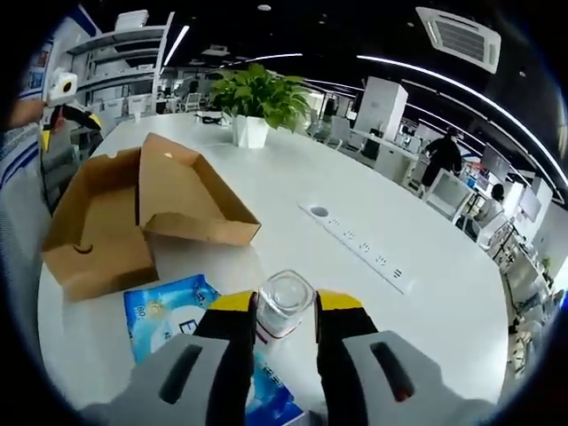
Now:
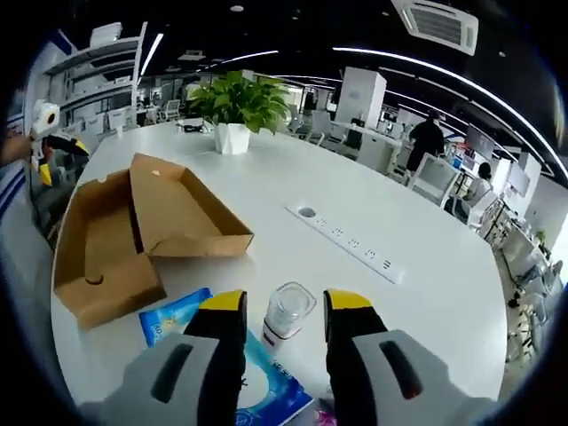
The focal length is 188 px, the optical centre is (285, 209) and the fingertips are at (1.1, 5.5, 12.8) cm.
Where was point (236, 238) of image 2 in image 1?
[241, 226]
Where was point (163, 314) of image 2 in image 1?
[150, 296]
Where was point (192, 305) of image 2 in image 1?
[182, 291]
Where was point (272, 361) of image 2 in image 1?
[262, 365]
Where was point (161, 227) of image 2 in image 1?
[163, 205]
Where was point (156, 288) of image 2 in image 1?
[149, 269]
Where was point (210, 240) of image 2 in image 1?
[213, 223]
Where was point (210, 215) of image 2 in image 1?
[217, 200]
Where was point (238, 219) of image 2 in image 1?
[245, 207]
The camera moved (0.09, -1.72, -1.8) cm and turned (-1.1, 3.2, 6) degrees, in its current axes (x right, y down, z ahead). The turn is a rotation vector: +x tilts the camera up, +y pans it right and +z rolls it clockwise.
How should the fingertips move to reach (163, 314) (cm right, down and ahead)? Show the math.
Same point in image 1: (150, 296)
Lens distortion: too large to triangulate
Estimated depth ≈ 15.1 cm
Right of the camera ≈ -13.5 cm
Down from the camera ≈ 11.7 cm
Offset = (right, down, depth) − fingertips = (-13.5, 11.7, 15.1) − (1.1, 5.5, 12.8) = (-14.6, 6.2, 2.3) cm
Between the fingers? no
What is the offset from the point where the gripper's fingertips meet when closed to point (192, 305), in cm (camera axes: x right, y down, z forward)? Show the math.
Same point in image 1: (182, 291)
Lens distortion: too large to triangulate
Estimated depth ≈ 17.5 cm
Right of the camera ≈ -10.7 cm
Down from the camera ≈ 11.0 cm
Offset = (right, down, depth) − fingertips = (-10.7, 11.0, 17.5) − (1.1, 5.5, 12.8) = (-11.8, 5.5, 4.7) cm
Between the fingers? no
